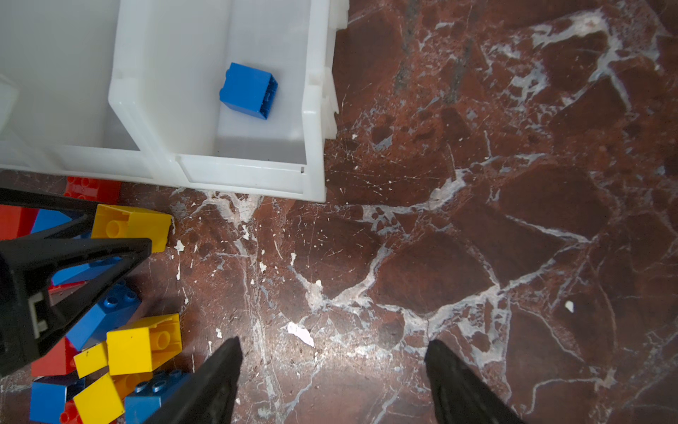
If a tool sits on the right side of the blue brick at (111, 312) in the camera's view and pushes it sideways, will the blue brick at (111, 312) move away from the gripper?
yes
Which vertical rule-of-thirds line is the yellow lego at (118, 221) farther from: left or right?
right
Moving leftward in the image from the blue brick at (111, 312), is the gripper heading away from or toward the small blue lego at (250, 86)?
away from
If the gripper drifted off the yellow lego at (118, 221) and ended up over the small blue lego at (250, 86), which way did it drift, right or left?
right
